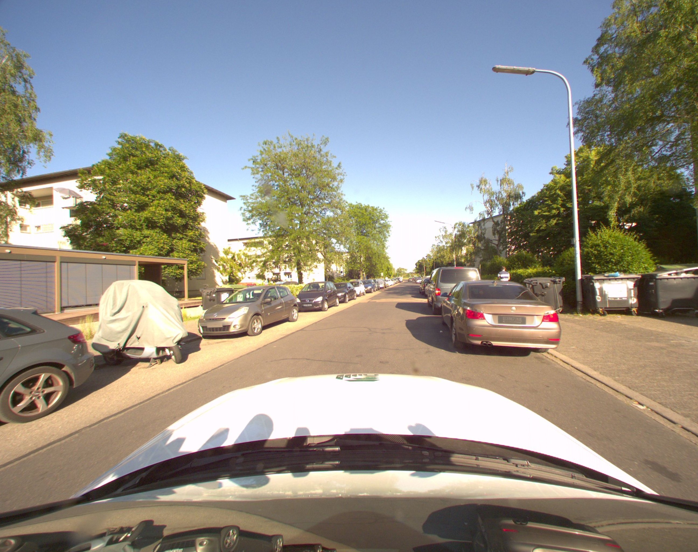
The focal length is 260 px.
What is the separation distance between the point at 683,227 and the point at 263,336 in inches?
1978

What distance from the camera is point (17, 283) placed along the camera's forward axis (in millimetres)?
9793

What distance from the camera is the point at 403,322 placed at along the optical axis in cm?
893

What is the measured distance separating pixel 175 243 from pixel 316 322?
711 inches

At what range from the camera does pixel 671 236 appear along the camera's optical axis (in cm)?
3332

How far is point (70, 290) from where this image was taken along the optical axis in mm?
11350

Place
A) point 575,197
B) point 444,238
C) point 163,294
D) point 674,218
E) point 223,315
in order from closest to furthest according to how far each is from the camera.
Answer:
1. point 163,294
2. point 223,315
3. point 575,197
4. point 674,218
5. point 444,238

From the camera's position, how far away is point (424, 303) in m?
15.4

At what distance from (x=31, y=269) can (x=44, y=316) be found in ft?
35.5

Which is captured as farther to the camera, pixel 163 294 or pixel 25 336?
pixel 163 294

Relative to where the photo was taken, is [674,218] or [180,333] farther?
[674,218]

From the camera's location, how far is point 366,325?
8.55 meters

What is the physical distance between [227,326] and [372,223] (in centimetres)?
6133

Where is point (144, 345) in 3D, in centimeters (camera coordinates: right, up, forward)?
(-410, -138, 512)

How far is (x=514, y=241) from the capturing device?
1911 inches

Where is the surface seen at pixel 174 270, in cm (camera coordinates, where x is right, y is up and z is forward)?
(-1427, 33, 2078)

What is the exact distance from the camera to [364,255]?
66.8m

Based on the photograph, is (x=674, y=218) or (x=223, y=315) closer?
(x=223, y=315)

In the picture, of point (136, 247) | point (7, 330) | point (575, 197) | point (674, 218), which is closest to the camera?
point (7, 330)

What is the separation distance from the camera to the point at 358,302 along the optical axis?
58.0ft

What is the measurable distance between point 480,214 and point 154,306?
3465 centimetres

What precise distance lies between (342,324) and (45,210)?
1638 inches

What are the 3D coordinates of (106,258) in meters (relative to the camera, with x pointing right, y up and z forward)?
(-11.99, 0.74, 12.64)
